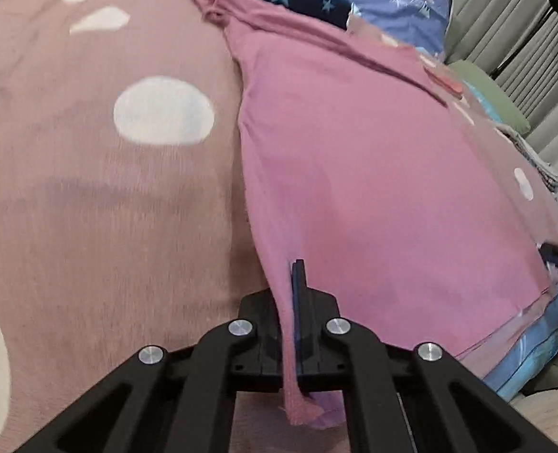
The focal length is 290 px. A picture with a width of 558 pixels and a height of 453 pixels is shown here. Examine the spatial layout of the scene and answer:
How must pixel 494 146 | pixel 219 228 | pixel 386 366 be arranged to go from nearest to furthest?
pixel 386 366 < pixel 219 228 < pixel 494 146

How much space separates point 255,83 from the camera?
8.36 inches

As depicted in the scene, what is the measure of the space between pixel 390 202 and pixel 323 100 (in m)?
0.113

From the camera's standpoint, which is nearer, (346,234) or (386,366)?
(386,366)

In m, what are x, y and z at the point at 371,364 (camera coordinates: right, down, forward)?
(0.023, 0.035, 0.066)

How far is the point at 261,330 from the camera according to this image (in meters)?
0.087

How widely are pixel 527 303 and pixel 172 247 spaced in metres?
0.298

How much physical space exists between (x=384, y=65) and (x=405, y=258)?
338 mm

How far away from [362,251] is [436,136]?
23.3 centimetres

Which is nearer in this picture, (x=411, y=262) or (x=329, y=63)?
(x=411, y=262)

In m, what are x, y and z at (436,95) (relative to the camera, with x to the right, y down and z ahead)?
(0.271, -0.219, 0.413)

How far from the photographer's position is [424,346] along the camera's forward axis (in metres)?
0.070

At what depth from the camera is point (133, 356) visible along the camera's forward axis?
68mm

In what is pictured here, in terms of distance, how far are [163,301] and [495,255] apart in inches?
10.47

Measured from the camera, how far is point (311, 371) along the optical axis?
7.2 cm

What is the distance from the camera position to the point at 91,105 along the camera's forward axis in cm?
14.6

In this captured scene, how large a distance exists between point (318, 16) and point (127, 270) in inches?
22.22

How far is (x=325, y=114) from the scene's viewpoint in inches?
8.98

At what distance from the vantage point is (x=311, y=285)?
140 mm

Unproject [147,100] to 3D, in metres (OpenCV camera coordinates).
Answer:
(-0.086, -0.079, 0.163)

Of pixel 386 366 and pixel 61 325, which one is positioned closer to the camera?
pixel 386 366

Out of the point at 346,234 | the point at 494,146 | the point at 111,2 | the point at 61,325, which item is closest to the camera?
the point at 61,325

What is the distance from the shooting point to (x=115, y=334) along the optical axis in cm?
9.7
